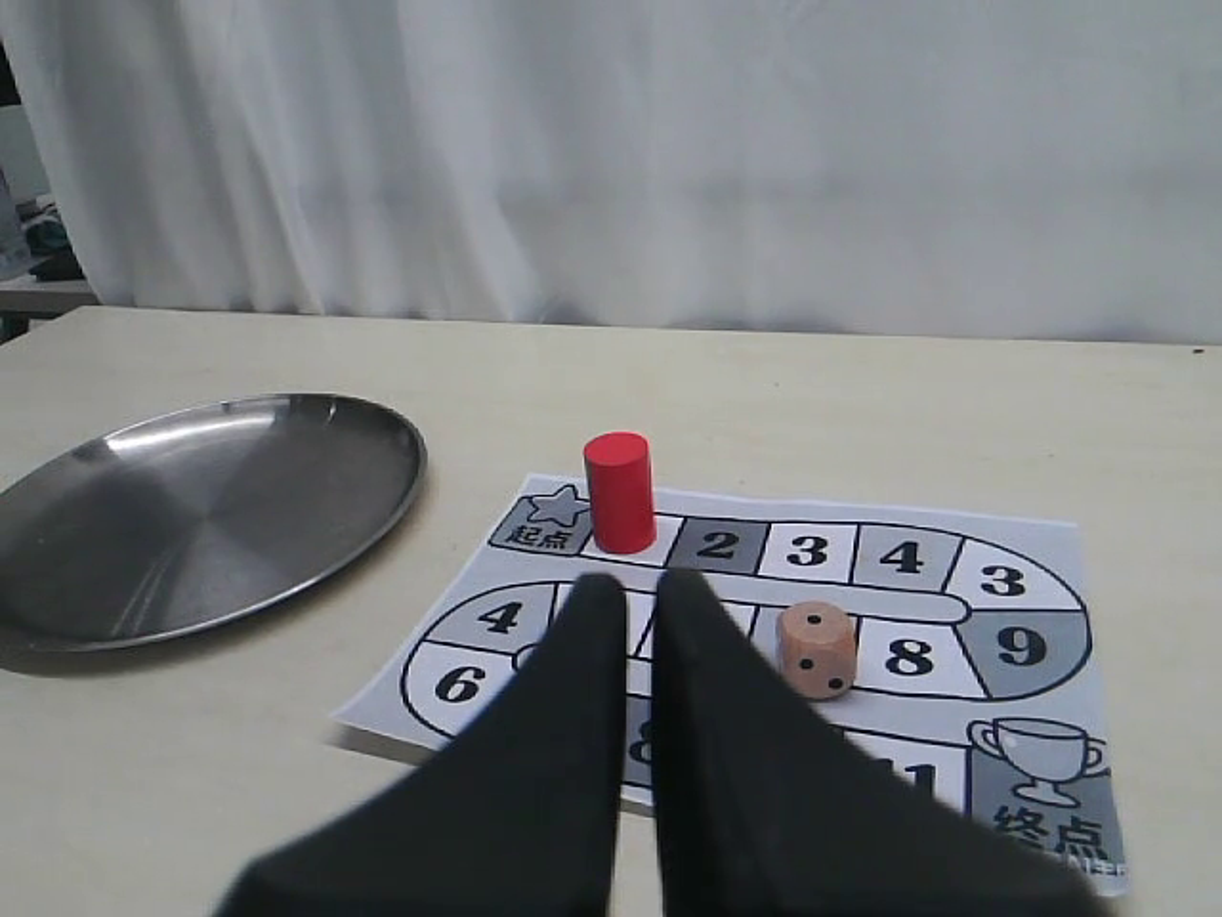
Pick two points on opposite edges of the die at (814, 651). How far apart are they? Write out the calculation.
Physical size ~ 3.3 cm
Endpoints: (776, 651), (856, 651)
Size in the image = 856 - 776 = 80 px
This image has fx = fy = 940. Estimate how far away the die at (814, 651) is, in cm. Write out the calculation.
Depth = focal length * physical size / size in the image = 940 * 3.3 / 80 = 38.8 cm
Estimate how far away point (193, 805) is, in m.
0.37
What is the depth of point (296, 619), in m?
0.47
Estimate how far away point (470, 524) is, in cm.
52.9
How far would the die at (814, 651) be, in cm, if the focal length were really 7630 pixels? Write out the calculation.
Depth = focal length * physical size / size in the image = 7630 * 3.3 / 80 = 314.7 cm
